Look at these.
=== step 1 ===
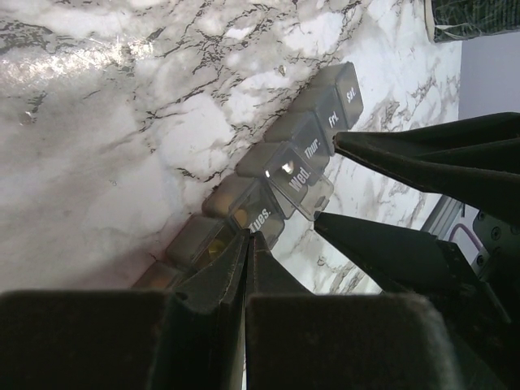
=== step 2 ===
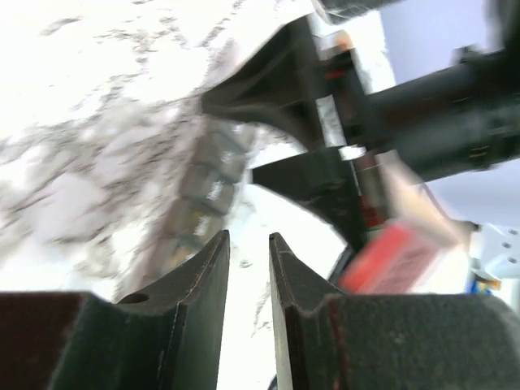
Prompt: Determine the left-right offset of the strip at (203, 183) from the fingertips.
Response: I'd say 37 millimetres left.

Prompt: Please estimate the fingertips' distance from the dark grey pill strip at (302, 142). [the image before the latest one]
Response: Distance is 67 millimetres.

